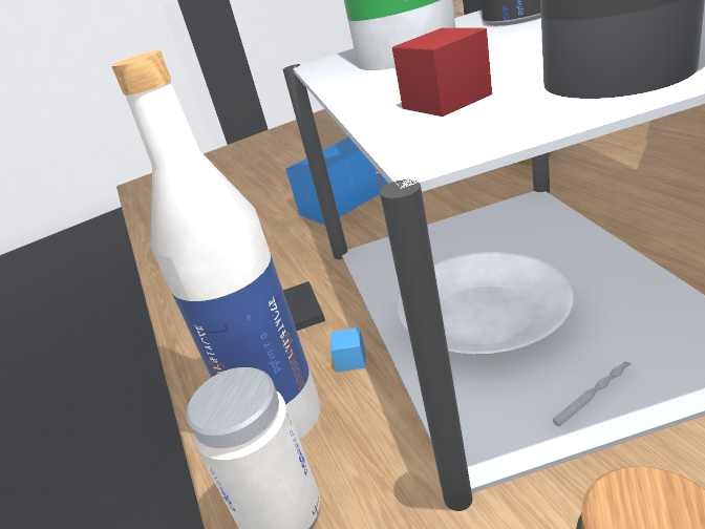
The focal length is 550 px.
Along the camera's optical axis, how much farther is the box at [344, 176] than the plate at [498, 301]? 229 millimetres
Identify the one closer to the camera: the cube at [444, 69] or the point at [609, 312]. the cube at [444, 69]
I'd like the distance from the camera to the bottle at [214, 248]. 347 millimetres
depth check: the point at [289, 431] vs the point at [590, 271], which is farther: the point at [590, 271]
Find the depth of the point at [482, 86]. 334 millimetres
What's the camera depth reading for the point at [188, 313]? 378 millimetres
